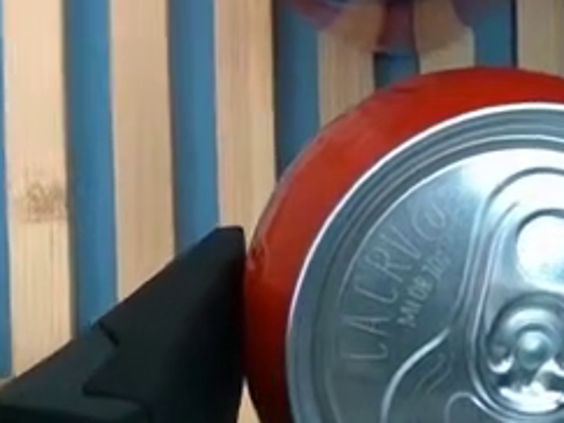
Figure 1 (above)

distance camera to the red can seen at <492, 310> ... 0.076 m
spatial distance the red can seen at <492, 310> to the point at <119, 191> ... 0.139 m
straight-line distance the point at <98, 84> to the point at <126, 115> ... 0.011 m
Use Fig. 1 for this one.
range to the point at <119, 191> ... 0.200 m
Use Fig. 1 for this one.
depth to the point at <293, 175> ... 0.091 m
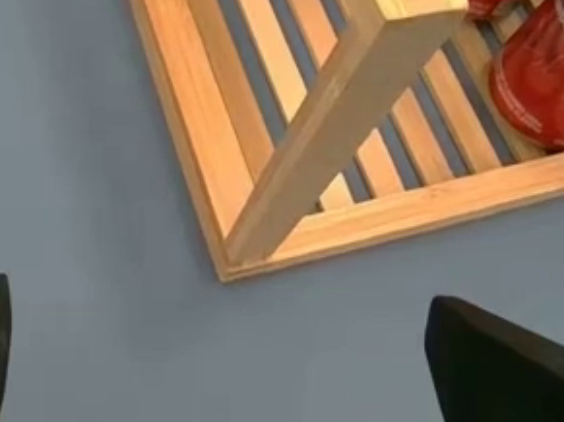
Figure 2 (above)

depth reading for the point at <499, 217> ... 0.309 m
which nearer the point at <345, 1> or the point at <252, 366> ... the point at <345, 1>
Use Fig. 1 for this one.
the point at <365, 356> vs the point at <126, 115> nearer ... the point at <365, 356>
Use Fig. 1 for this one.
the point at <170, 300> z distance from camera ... 0.083 m
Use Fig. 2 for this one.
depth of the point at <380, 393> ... 0.258 m
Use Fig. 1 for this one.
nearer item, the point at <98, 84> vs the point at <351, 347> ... the point at <351, 347>
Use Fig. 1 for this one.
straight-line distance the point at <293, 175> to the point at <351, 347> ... 0.023 m
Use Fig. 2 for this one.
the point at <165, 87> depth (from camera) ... 0.267 m
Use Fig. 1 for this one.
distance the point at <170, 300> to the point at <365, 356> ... 0.021 m
